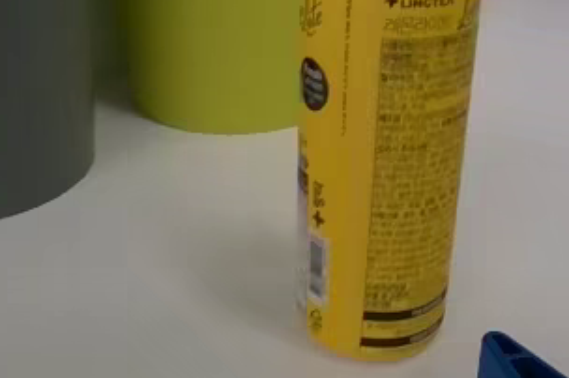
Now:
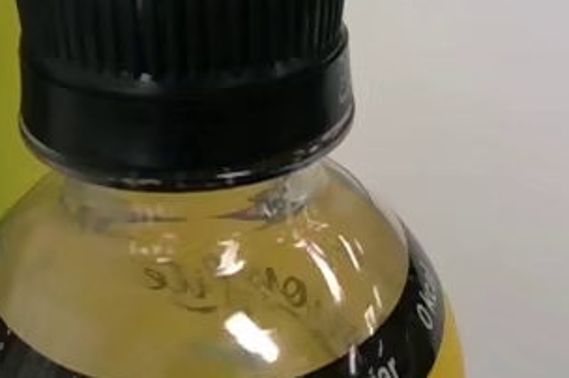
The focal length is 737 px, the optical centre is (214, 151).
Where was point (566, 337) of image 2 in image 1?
[564, 192]
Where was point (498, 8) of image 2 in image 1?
[562, 56]
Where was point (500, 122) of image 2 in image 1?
[546, 105]
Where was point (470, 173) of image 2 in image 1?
[516, 124]
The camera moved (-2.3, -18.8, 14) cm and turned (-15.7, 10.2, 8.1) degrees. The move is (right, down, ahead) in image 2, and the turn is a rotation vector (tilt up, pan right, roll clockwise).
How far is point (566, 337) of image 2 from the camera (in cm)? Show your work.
Same point in image 1: (564, 192)
Lens distortion: small
Corrected for the turn = (564, 192) rotated by (15.7, -10.2, -8.1) degrees = (410, -48)
Shift in y = -48 - 337 = -385 px
Pixels from centre = -48 - 151 = -199 px
Depth = (focal length × move down - pixels from centre × move ahead) / shift = (737 × (-18.8) - (-199) × 14) / (-385) = (-13855.6 - (-2786)) / (-385) = -11069.6 / (-385) = 28.8 cm
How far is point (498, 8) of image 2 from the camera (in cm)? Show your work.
Same point in image 1: (562, 56)
Lens distortion: small
Corrected for the turn = (562, 56) rotated by (15.7, -10.2, -8.1) degrees = (403, -190)
Shift in y = -190 - 8 = -198 px
Pixels from centre = -190 - 151 = -341 px
Depth = (focal length × move down - pixels from centre × move ahead) / shift = (737 × (-18.8) - (-341) × 14) / (-198) = (-13855.6 - (-4774)) / (-198) = -9081.6 / (-198) = 45.9 cm
